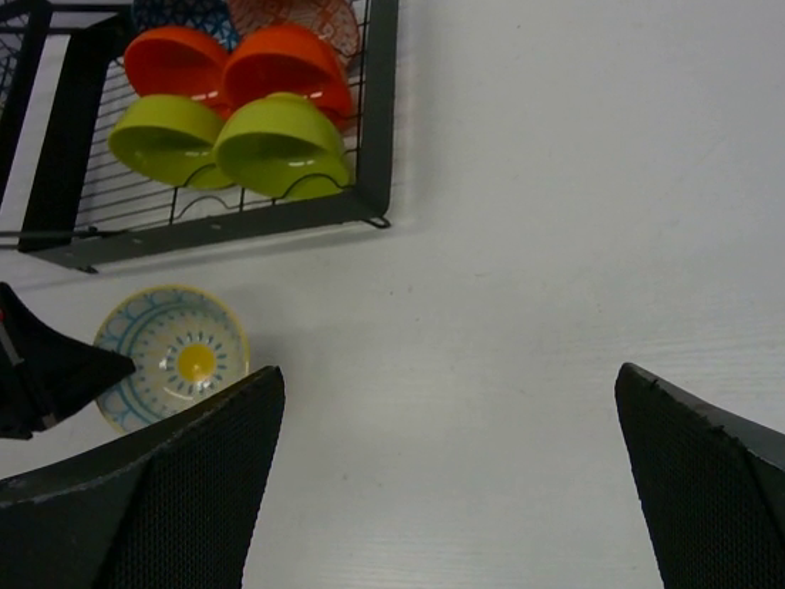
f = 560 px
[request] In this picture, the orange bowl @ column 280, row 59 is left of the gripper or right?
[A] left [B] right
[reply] A
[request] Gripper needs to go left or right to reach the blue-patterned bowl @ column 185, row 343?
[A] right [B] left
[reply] B
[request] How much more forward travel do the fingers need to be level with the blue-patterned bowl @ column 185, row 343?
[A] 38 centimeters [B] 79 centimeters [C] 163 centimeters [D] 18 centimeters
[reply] D
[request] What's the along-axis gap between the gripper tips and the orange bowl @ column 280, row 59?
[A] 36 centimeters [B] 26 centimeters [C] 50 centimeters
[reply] A
